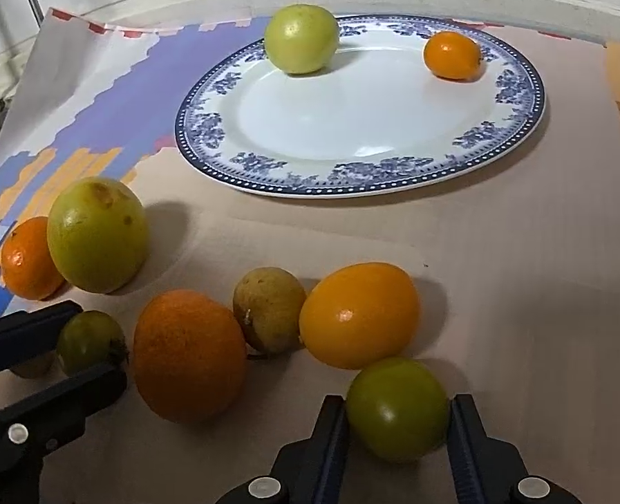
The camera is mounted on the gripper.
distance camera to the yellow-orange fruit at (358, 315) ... 11.8 cm.
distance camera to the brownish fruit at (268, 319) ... 13.2 cm.
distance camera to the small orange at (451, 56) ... 22.6 cm.
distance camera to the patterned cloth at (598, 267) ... 13.9 cm.
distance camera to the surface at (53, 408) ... 11.2 cm.
